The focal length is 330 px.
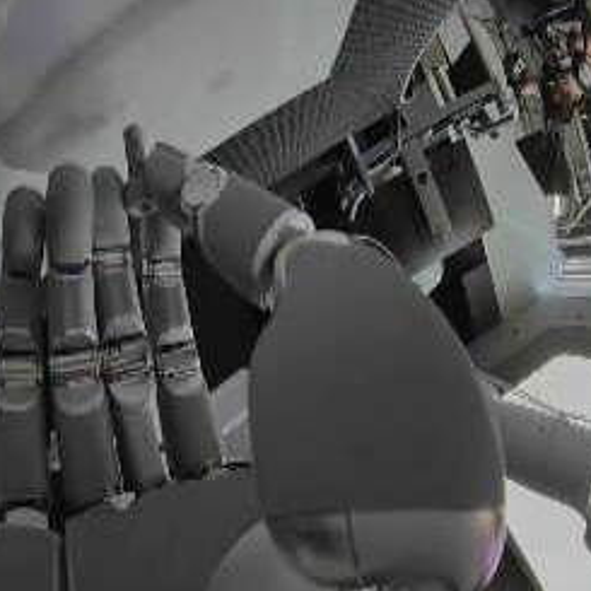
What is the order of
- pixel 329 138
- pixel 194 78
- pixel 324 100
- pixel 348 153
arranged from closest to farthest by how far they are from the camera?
pixel 194 78
pixel 324 100
pixel 329 138
pixel 348 153

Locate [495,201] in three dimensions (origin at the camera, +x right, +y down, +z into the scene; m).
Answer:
(2.085, -0.741, 3.010)

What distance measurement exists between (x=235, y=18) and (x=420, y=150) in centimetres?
117.3

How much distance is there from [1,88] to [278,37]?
0.12 meters

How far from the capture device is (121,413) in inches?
3.39

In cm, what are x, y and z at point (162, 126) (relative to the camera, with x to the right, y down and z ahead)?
(-6.6, -7.0, 14.7)

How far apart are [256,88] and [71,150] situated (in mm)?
113

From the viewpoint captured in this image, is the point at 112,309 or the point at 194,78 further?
the point at 194,78

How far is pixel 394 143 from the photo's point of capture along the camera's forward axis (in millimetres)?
1087

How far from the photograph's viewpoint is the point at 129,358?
0.09m

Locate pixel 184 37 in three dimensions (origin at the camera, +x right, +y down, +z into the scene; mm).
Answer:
(-37, -75, 97)

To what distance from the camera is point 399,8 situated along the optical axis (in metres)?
0.19

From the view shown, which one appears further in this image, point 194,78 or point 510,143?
point 510,143

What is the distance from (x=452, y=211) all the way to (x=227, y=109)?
1.23 m

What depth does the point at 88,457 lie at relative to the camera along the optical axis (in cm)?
7.1

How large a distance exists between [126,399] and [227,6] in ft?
0.37

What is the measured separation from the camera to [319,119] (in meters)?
0.35

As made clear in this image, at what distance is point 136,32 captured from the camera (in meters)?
0.08

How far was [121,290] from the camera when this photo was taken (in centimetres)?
9.5

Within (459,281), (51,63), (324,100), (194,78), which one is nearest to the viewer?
(51,63)

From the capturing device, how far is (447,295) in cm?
359.3

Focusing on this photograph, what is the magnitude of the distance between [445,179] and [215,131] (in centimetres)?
121.2

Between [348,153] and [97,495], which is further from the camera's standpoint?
[348,153]
